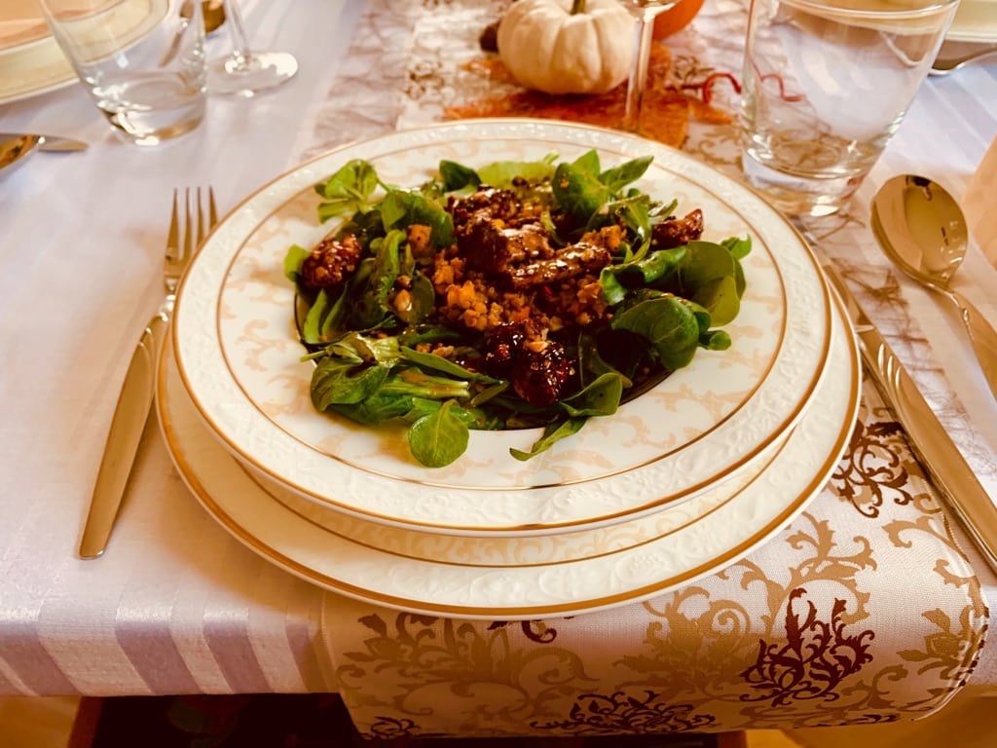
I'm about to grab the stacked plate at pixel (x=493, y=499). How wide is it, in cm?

About 25.5 cm, judging by the image.

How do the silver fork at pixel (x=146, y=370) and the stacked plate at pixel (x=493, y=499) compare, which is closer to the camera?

That would be the stacked plate.

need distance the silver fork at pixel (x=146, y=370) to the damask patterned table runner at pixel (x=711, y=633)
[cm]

I get 26.6 cm.

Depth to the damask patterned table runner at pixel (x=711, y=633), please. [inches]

Its depth is about 14.6 in.

